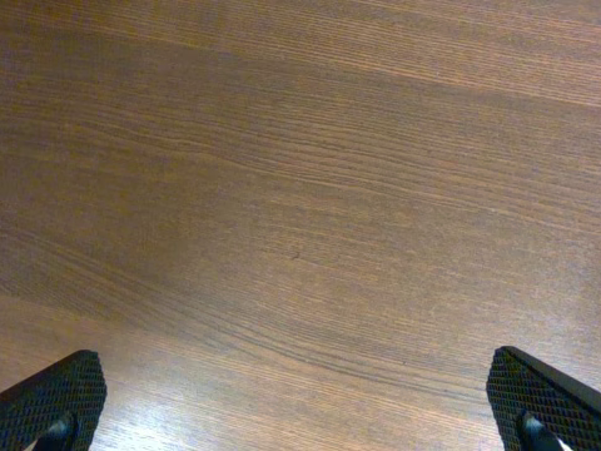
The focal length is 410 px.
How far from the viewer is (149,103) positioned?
15.54 inches

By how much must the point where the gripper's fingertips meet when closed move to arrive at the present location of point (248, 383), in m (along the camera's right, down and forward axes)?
(-0.047, 0.113, 0.280)

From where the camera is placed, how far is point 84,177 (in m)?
0.40

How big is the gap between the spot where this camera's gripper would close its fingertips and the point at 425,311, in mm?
284

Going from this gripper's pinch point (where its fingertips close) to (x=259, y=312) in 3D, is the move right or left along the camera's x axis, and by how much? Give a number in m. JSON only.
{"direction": "left", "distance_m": 0.036}

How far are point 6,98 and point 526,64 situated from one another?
1.652ft

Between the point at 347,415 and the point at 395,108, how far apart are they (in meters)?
0.28

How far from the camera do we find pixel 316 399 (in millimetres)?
366

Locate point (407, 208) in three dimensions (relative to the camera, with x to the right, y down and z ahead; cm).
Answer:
(9.4, -1.5, 35.8)

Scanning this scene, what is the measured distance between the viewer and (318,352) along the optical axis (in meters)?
0.37

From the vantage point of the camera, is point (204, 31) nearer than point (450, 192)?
No

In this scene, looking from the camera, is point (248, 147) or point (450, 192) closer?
point (450, 192)

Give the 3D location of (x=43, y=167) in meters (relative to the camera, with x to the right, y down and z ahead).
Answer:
(-0.262, -0.059, 0.410)

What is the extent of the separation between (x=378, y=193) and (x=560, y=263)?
0.16 meters

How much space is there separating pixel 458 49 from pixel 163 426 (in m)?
0.44

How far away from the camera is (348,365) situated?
14.26 inches

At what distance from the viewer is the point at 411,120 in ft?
1.18

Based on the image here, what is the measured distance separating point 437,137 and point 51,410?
0.34 metres

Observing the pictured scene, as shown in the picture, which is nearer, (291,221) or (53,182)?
(291,221)

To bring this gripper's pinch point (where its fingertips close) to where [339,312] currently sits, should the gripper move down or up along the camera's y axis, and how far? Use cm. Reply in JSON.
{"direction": "down", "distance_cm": 4.4}

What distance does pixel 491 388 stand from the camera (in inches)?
3.78

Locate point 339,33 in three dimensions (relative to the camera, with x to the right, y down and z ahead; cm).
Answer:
(3.6, -17.5, 36.9)

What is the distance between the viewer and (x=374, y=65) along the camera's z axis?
36.4 centimetres

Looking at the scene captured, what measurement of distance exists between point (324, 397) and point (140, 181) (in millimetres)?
267

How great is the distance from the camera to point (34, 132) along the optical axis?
412 mm
